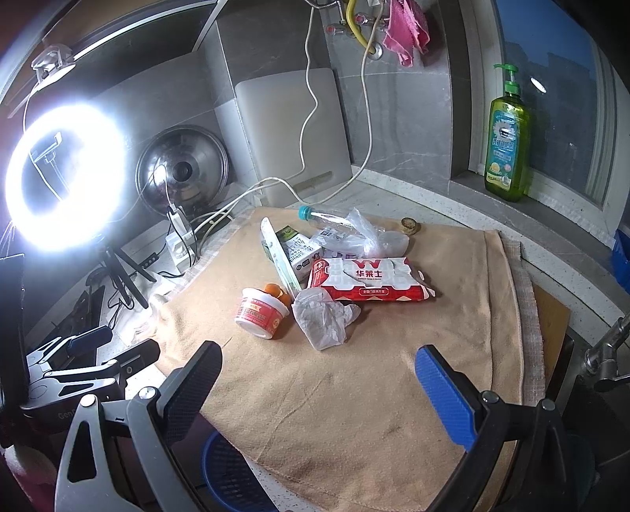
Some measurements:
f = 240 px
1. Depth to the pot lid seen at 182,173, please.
59.6 centimetres
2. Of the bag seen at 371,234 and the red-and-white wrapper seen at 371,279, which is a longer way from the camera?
the bag
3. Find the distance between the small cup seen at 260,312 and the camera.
30.4 centimetres
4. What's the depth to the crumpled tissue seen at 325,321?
29.0 centimetres
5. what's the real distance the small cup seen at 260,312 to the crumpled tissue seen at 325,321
8.4 centimetres
